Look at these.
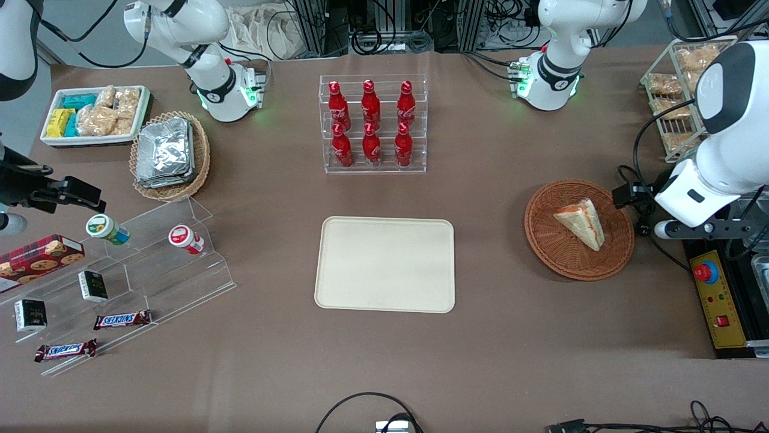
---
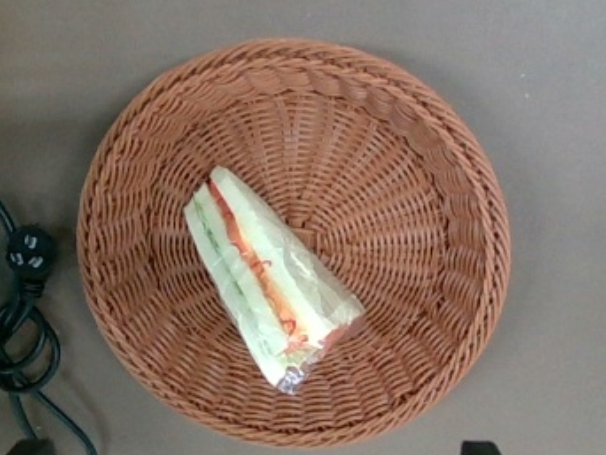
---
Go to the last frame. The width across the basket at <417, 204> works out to 293 mm.
